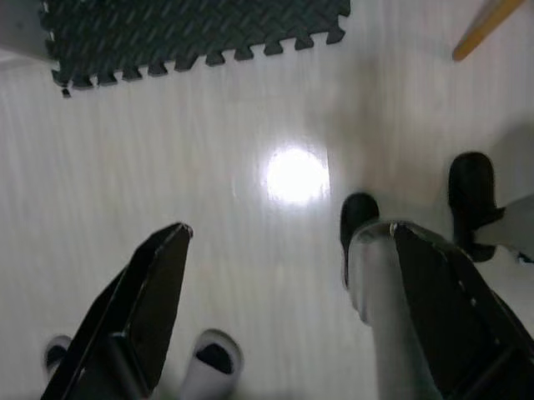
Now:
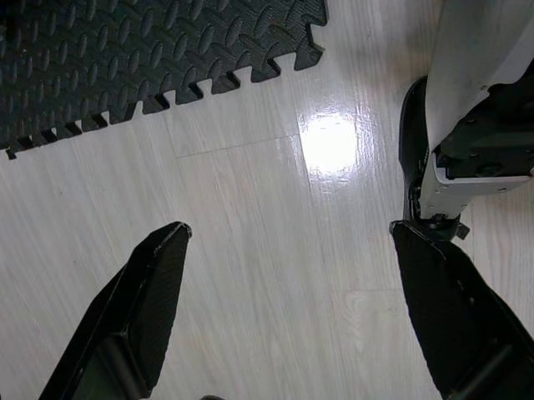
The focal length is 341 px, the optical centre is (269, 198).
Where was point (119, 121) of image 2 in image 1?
[183, 70]
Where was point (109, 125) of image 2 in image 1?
[170, 73]
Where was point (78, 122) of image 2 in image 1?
[143, 68]
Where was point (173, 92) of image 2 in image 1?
[232, 50]
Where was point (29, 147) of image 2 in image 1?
[88, 87]
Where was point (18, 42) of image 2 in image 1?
[108, 1]
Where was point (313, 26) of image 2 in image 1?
[340, 16]
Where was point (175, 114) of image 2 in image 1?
[228, 68]
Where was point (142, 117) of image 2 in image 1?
[201, 68]
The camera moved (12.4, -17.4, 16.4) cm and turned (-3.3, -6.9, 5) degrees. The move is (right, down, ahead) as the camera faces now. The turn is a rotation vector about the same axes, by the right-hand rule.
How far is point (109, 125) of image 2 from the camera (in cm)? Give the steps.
In image 1: (170, 73)
Lens distortion: small
Corrected for the turn = (170, 73) rotated by (3.3, 6.9, -5) degrees = (200, 62)
Disparity in x = 200 − 109 = 91 px
Pixels from centre = 200 − 269 = -69 px
Depth = (focal length × move right − pixels from centre × move ahead) / disparity = (341 × 12.4 − (-69) × 16.4) / 91 = (4228.4 − (-1131.6)) / 91 = 5360 / 91 = 58.9 cm
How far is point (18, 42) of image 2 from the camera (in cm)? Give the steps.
In image 1: (108, 1)
Lens distortion: small
Corrected for the turn = (108, 1) rotated by (3.3, 6.9, -5) degrees = (135, -2)
Disparity in x = 135 − 18 = 117 px
Pixels from centre = 135 − 269 = -134 px
Depth = (focal length × move right − pixels from centre × move ahead) / disparity = (341 × 12.4 − (-134) × 16.4) / 117 = (4228.4 − (-2197.6)) / 117 = 6426 / 117 = 54.9 cm
